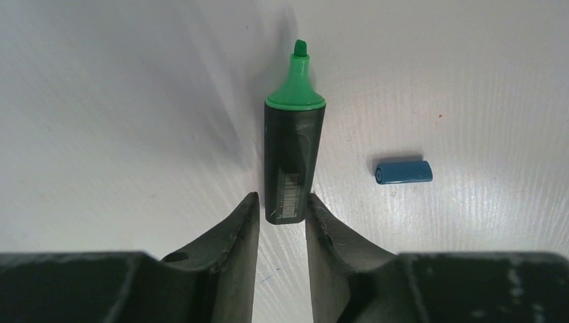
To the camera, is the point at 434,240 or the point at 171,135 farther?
the point at 434,240

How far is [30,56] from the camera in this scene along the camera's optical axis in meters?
0.115

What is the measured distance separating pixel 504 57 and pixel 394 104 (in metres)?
0.058

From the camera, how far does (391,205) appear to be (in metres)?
0.193

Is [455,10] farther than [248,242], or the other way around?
[455,10]

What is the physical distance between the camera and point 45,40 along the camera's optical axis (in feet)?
0.369

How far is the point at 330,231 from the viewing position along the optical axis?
9.4 centimetres

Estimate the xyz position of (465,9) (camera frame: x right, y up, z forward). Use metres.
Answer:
(0.080, 0.067, 0.130)

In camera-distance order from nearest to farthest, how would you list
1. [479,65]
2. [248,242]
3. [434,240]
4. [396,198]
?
[248,242], [479,65], [396,198], [434,240]

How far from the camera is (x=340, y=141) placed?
15.9 centimetres

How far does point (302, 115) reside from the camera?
0.125 m

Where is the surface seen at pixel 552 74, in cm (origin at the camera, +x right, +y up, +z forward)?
(14.2, 4.6, 15.6)

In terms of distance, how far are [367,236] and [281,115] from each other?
12.3cm

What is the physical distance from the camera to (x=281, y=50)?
12.8cm

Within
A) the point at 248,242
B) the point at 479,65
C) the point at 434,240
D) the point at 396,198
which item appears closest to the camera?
the point at 248,242

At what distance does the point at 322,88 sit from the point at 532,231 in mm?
225

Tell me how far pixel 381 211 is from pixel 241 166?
0.098m

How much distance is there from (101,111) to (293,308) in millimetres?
203

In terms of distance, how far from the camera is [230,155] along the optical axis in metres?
0.153

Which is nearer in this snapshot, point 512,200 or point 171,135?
point 171,135

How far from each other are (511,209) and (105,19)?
0.891ft

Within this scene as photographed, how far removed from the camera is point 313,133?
0.133 m

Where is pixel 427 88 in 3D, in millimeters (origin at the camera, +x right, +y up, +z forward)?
(72, 37, 149)
